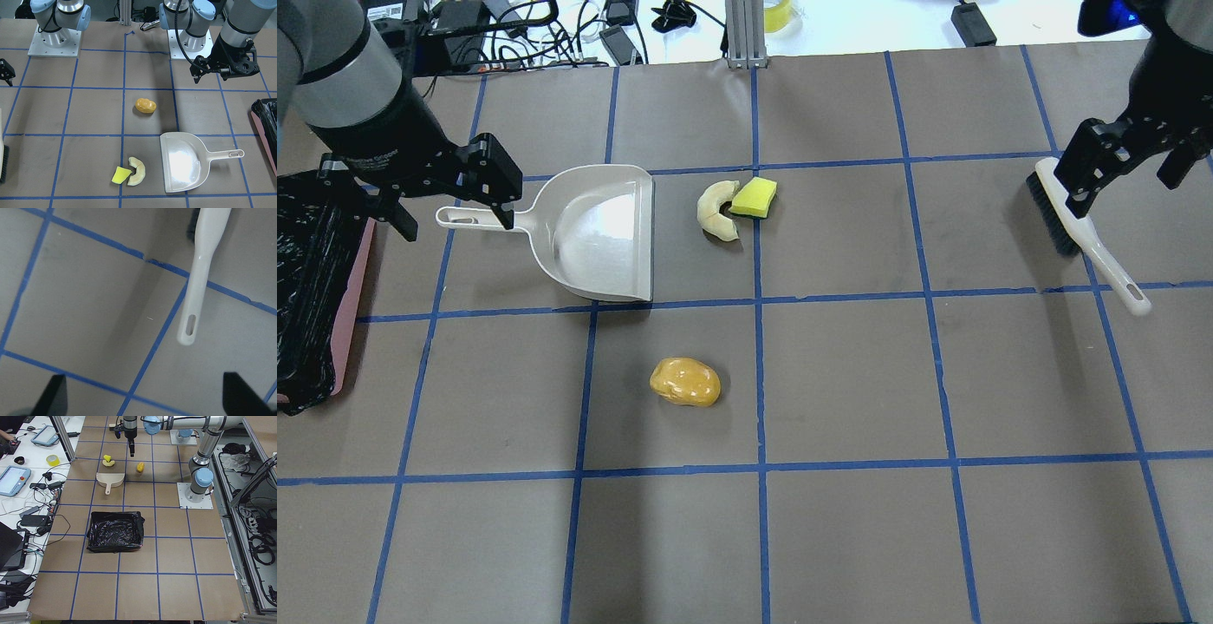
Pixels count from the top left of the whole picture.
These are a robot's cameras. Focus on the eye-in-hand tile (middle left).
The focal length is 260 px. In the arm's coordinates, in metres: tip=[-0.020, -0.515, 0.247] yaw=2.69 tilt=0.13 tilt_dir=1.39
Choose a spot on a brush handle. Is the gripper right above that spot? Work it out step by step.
Brush handle: pixel (197, 275)
Spot straight below the gripper: (127, 289)
Offset right in the image ≈ 0.095 m
Offset up in the image ≈ 0.031 m
Image right, in the arm's axes = (cos(yaw), sin(yaw)) = (cos(2.69), sin(2.69)) = (-0.900, 0.436)
Image up, in the arm's axes = (-sin(yaw), cos(yaw)) = (-0.436, -0.900)
Move = offset right × image right + offset up × image up = 0.095 × (-0.900, 0.436) + 0.031 × (-0.436, -0.900) = (-0.099, 0.014) m
Goal = tip + move = (-0.020, -0.515) + (-0.099, 0.014) = (-0.119, -0.501) m
Length of the move = √((-0.099)² + 0.014²) = 0.100 m
Lined up (within 0.02 m)? 0.100 ≥ 0.02, so no
